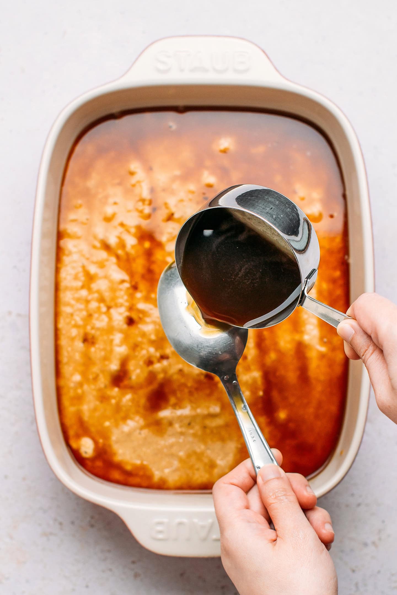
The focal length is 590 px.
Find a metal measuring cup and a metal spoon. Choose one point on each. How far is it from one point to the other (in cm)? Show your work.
Metal measuring cup: pixel (281, 236), depth ~ 30.7 cm
Metal spoon: pixel (211, 353), depth ~ 36.8 cm
Difference across the image ~ 7.6 cm
Depth difference = 36.8 - 30.7 = 6.1 cm
Distance = sqrt(difference across the image**2 + depth difference**2) = sqrt(7.6**2 + 6.1**2) = 9.7 cm
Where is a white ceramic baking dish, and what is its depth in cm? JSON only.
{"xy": [184, 87], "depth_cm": 38.4}
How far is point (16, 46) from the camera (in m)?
0.433
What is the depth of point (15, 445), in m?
0.427
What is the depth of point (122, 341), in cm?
39.4
